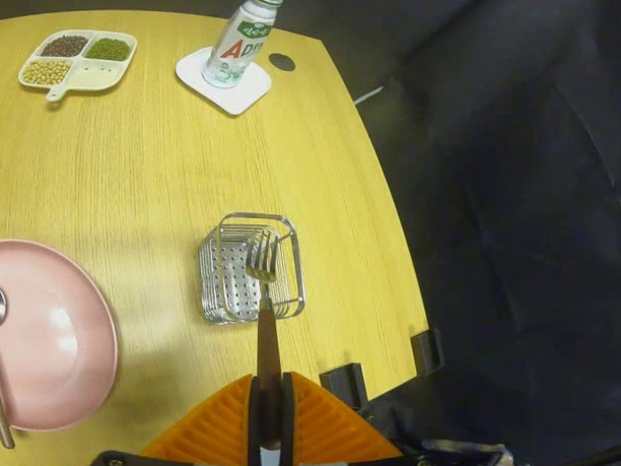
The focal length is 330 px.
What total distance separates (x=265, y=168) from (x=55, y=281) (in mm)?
316

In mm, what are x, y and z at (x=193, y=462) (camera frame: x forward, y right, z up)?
(66, -31, -76)

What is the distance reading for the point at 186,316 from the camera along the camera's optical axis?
0.314 meters

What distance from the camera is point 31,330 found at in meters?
0.207

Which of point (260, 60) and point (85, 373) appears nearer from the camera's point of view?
point (85, 373)

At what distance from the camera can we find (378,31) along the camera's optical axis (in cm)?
62.9

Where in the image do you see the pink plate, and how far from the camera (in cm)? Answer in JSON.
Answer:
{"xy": [56, 347], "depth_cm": 21.7}

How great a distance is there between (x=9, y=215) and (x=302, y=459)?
364 millimetres

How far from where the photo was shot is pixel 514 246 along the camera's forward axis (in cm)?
64.1

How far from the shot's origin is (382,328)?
450mm

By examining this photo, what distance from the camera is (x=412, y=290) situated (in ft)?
1.693

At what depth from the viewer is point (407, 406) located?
1.097 meters

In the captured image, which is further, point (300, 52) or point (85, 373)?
point (300, 52)

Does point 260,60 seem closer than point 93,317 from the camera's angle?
No

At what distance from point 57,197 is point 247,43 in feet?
1.080

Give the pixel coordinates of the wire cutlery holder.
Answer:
(249, 268)

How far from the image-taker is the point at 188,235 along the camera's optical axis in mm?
349

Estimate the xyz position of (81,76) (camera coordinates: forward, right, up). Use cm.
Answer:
(31.6, -30.7, 25.4)

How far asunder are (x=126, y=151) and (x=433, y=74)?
0.707 metres
